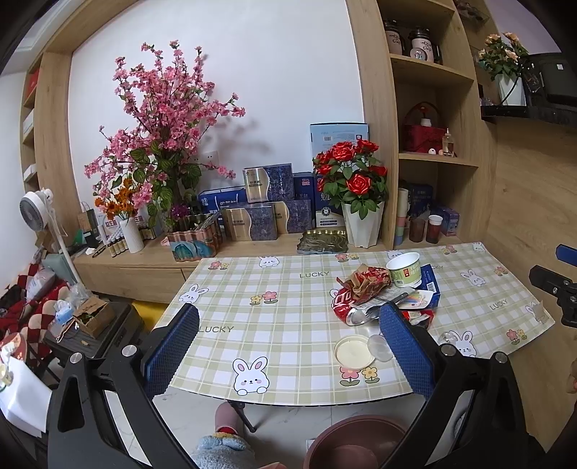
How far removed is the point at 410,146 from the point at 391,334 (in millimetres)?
1028

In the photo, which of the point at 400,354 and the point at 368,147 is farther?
the point at 368,147

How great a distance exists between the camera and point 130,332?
83.8 centimetres

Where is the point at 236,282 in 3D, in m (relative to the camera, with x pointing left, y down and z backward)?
(0.161, 0.137, -0.688)

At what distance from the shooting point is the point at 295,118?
0.966 metres

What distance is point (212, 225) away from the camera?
3.028 ft

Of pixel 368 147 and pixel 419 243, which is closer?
pixel 368 147

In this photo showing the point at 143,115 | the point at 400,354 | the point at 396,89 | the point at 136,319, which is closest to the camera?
the point at 400,354

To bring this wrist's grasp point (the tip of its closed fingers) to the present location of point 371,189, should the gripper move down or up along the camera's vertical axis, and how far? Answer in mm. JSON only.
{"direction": "up", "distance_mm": 211}

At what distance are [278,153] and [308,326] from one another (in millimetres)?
847

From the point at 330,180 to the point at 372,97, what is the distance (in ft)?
1.429

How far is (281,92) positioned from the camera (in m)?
0.911

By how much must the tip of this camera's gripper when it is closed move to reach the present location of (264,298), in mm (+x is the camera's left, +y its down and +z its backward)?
(63, 131, -474)

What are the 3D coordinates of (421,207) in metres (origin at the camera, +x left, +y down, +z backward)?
(-0.699, -0.165, -0.996)

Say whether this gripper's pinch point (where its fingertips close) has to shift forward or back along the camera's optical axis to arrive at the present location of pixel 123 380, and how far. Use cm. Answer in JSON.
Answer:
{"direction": "back", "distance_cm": 8.3}

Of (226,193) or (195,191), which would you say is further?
(195,191)

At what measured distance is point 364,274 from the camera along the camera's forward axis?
47.0 cm

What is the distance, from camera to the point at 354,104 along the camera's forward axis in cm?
90.6

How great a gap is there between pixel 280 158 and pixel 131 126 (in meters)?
0.989

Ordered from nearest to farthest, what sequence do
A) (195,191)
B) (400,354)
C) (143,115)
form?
1. (400,354)
2. (143,115)
3. (195,191)

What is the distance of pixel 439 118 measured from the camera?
798 mm

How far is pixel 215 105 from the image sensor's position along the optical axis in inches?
31.37

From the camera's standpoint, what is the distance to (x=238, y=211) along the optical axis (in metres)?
0.977

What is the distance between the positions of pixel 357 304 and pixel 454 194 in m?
0.840

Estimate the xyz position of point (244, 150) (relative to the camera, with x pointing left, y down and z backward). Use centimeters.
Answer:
(21.7, -45.3, -105.4)

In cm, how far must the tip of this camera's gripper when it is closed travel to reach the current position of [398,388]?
36.8

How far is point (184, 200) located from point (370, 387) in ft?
3.775
